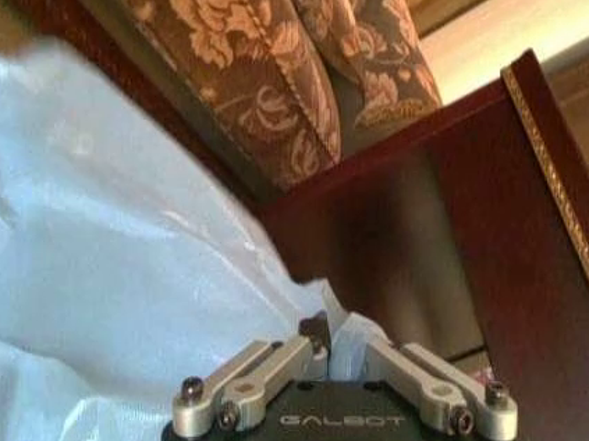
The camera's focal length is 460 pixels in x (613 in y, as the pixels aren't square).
Can you tell how far the surface at (234, 174) is from the camera? A rough figure will do. 123 centimetres
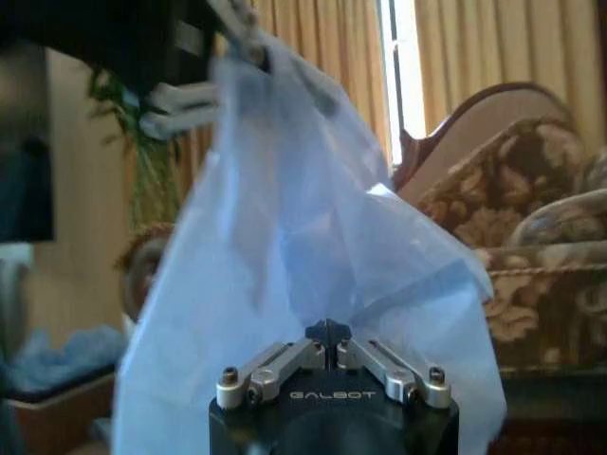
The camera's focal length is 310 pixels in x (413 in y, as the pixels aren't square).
Can you tell how far the surface at (576, 103) is from the camera? A rough figure will do. 210 centimetres
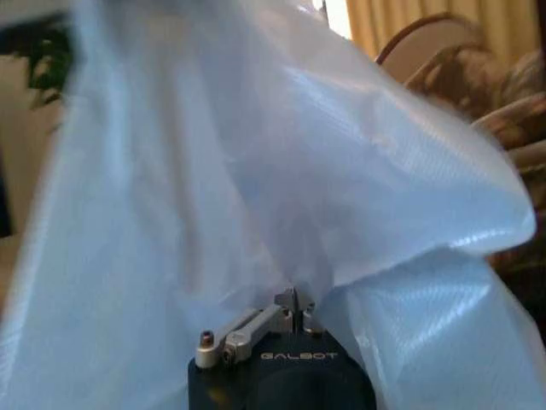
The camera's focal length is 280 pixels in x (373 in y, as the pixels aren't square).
Can you tell how far the surface at (61, 90) is from the camera? A rough figure will do. 163 centimetres
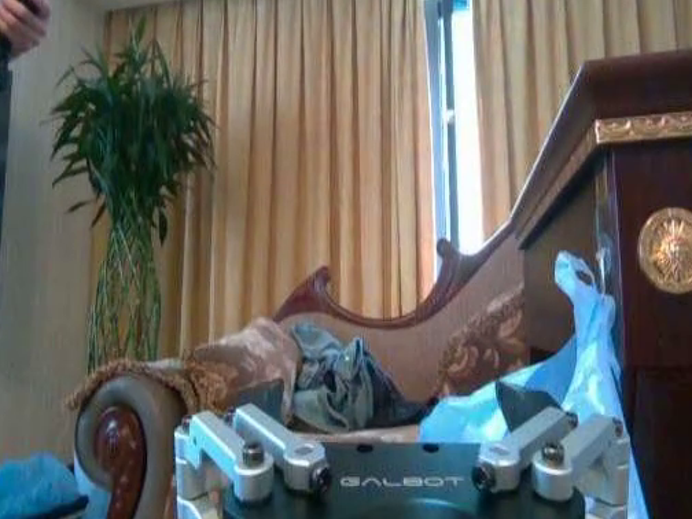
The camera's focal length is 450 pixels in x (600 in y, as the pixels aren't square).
Can you tell how far the bag located at (582, 368) is from the camera? A rough figure will do. 30 centimetres
